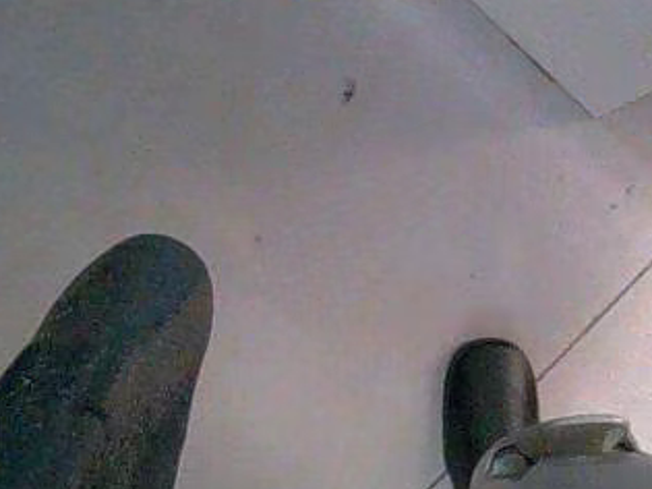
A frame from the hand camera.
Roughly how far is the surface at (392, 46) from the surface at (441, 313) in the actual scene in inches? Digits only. 7.8
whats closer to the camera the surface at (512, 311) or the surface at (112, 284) surface at (112, 284)
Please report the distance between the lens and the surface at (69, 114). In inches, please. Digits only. 25.2
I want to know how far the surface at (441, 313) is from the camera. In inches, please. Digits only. 24.3
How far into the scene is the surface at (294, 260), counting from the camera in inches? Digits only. 24.6
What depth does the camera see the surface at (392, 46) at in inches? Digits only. 24.3
